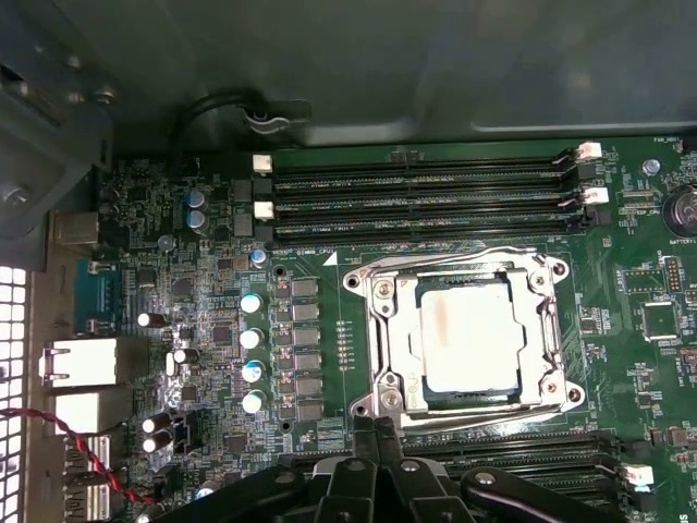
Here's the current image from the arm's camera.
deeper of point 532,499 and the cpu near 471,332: cpu near 471,332
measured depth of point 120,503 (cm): 16.5
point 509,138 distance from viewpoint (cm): 20.3
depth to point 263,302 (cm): 18.5
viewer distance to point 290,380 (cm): 18.2
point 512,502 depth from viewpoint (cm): 9.6
